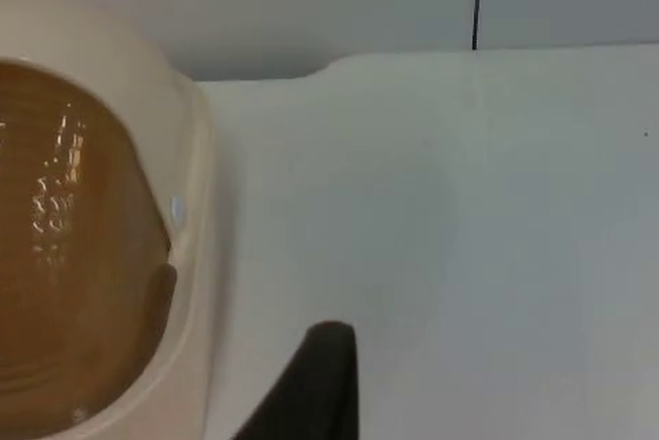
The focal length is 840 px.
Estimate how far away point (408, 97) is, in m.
0.717
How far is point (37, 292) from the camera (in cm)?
37.6
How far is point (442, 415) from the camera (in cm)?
51.9
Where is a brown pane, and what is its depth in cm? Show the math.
Location: (65, 277)
Opposite edges: (64, 82), (64, 428)
Size in pixels = 428 - 82 = 346 px
Actual size ~ 15.5 cm
Distance = focal length * actual size / size in pixels = 840 * 15.5 / 346 = 37.6 cm
